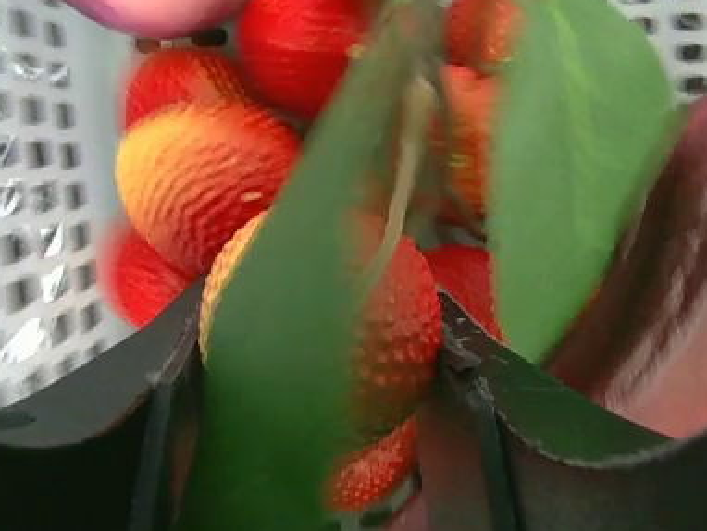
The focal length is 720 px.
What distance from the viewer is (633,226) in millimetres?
145

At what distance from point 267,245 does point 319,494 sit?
0.034 m

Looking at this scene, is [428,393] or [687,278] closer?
[428,393]

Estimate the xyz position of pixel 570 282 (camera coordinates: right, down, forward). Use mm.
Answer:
(40, 3, 134)

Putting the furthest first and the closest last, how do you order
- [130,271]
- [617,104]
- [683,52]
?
[683,52] > [130,271] > [617,104]

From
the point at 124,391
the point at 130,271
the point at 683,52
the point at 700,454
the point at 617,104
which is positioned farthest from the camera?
the point at 683,52

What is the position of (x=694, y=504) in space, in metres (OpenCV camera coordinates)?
(0.015, 0.010, 0.032)

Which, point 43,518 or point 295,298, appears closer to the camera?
point 43,518

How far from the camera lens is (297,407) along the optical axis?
95 mm

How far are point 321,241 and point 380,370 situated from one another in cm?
1.9

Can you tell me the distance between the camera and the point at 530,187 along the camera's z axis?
129mm

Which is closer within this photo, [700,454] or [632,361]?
[700,454]

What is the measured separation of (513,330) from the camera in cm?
13.4

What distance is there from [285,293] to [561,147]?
63 mm

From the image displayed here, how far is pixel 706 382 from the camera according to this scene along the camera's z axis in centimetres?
14.4

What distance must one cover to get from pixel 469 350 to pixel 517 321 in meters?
0.034

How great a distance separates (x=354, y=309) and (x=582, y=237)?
0.057 m

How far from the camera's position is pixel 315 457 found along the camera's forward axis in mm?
96

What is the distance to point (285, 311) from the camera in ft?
0.314

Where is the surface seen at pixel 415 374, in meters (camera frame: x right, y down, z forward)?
(0.008, 0.014, 0.093)

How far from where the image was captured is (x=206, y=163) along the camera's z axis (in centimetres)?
16.1

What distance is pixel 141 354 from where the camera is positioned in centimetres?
9.6
